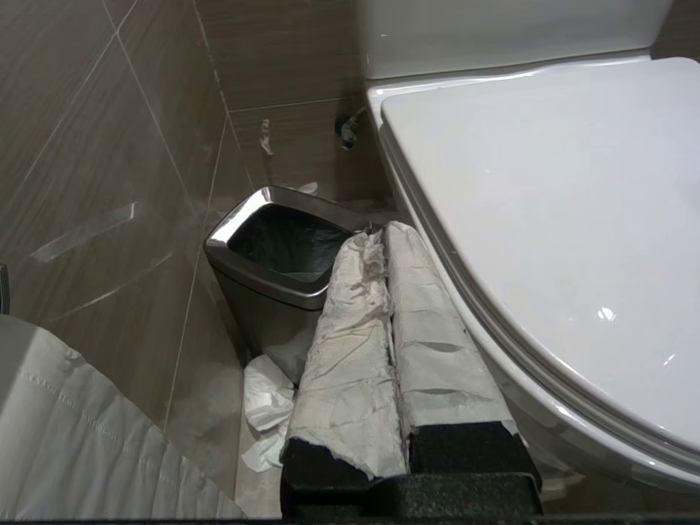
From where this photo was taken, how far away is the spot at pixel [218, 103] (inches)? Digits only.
35.4
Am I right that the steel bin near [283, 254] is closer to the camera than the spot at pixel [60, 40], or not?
no
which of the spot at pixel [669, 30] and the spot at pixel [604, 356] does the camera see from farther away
spot at pixel [669, 30]
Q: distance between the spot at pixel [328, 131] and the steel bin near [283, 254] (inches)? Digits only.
13.7
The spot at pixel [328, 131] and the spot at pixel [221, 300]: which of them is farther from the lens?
spot at pixel [328, 131]
